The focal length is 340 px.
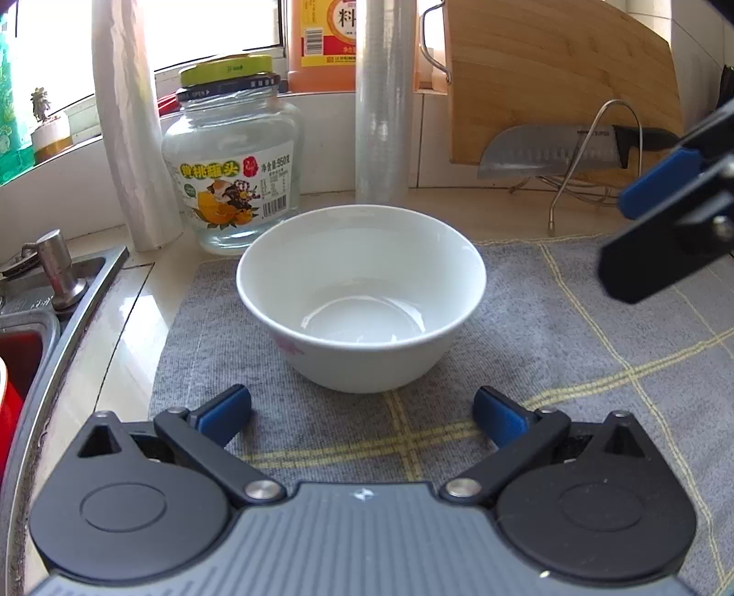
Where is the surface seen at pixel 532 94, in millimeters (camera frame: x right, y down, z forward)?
(156, -195, 239)

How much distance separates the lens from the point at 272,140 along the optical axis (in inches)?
8.34

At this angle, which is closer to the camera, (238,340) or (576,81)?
(238,340)

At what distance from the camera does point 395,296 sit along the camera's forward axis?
0.195 meters

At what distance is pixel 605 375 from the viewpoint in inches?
5.98

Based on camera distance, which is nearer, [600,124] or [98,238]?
[600,124]

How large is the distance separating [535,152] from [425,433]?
25.9 centimetres

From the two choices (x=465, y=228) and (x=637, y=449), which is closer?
(x=637, y=449)

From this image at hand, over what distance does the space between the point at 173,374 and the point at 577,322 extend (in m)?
0.239

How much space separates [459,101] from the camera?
9.55 inches

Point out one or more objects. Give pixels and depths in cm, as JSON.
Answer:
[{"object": "jar", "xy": [232, 179], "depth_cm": 20.8}, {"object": "grey woven cloth mat", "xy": [551, 367], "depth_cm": 15.7}, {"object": "bowl", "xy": [361, 298], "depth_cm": 19.9}, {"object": "wooden cutting board", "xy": [551, 78], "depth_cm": 23.4}, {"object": "brushed steel knife", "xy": [546, 149], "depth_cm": 25.3}]

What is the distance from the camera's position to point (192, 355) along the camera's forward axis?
0.550 ft

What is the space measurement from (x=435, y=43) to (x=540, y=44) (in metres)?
0.107

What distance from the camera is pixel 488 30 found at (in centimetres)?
21.8

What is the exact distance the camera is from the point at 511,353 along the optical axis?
0.165 meters

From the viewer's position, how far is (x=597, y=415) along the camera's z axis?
0.132 metres

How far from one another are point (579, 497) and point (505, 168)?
0.918 ft

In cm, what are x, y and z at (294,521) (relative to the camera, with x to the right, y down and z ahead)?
(-1.1, 3.5, 4.7)
